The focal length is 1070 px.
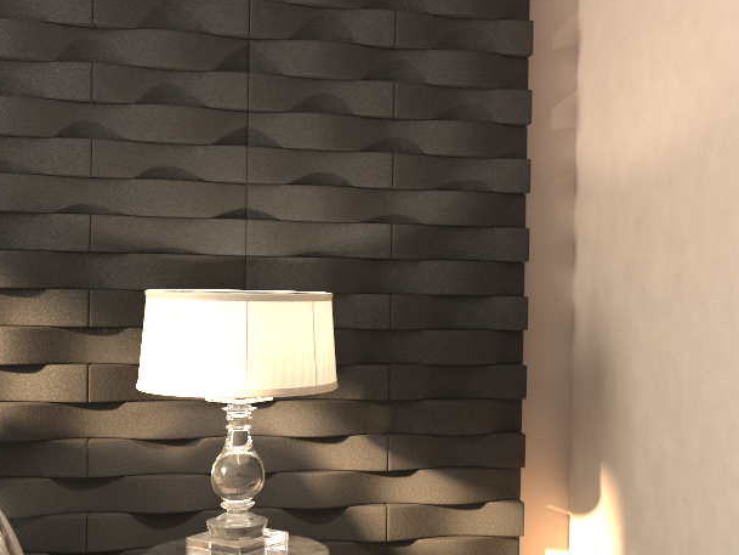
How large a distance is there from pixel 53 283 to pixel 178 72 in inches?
25.8

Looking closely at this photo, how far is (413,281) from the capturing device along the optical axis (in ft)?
10.0

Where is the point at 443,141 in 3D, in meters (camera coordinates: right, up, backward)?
(0.21, 0.39, -3.03)

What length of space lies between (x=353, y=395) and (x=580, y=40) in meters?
1.24

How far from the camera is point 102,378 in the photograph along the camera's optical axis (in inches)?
115

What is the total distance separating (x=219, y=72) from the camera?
2.97 metres

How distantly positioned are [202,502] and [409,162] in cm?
110

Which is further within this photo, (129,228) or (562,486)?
(562,486)

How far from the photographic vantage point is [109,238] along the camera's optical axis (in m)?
2.93

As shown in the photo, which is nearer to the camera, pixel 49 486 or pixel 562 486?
pixel 49 486

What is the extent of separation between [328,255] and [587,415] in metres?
0.86

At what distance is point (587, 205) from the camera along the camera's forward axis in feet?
9.93

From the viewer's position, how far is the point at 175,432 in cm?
295

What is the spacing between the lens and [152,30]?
294 centimetres

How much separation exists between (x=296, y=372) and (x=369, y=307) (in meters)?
0.63

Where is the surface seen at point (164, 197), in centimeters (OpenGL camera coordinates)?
(-54, 21, -294)

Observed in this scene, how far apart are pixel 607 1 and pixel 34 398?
6.13 ft

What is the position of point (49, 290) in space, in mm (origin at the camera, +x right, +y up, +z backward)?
(-835, -36, -2930)

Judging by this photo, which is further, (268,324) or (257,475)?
(257,475)

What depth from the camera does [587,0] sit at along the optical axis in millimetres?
3063

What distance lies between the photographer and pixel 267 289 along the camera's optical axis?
3008 millimetres

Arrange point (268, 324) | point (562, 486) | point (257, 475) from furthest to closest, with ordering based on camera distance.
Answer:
point (562, 486), point (257, 475), point (268, 324)

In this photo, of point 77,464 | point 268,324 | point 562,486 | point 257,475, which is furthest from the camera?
point 562,486
